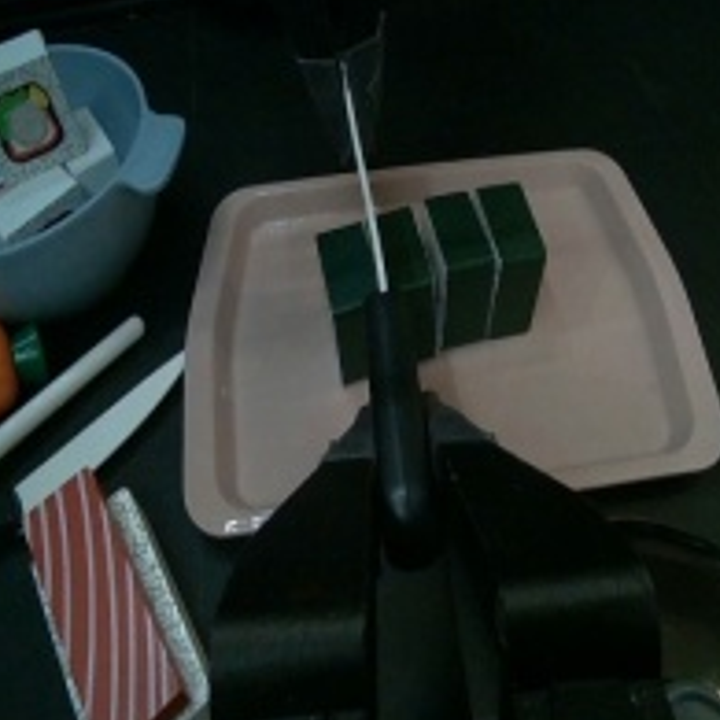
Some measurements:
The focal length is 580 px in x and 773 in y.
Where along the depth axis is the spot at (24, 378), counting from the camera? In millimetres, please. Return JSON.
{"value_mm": 285}
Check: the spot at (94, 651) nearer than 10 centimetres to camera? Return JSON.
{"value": false}
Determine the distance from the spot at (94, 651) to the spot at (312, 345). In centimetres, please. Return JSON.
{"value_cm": 14.4}
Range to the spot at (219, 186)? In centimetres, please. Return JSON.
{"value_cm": 37.3}
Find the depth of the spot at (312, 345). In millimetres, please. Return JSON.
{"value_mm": 299}
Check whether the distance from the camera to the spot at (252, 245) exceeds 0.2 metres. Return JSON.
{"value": true}
